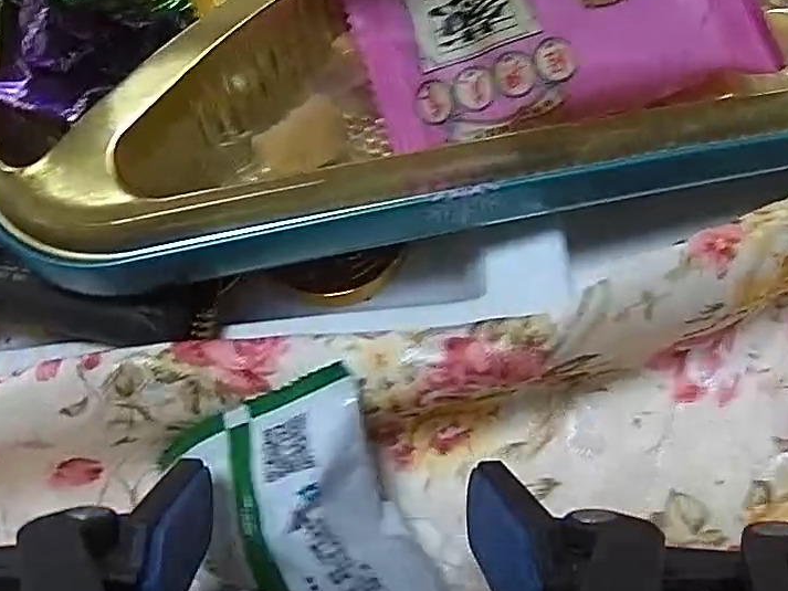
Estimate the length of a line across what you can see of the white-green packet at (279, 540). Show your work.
Real size ~ 3.9 cm
Edge pixels: (211, 571), (381, 494)
Size in the image = sqrt((381 - 211)**2 + (571 - 494)**2) = 187 px
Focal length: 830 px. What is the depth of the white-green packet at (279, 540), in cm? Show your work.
Depth = focal length * real size / size in the image = 830 * 3.9 / 187 = 17.3 cm
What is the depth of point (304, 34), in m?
0.195
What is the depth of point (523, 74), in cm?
18.0
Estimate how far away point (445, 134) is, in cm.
19.0
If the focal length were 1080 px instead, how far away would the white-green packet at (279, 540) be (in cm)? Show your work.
Depth = focal length * real size / size in the image = 1080 * 3.9 / 187 = 22.5 cm
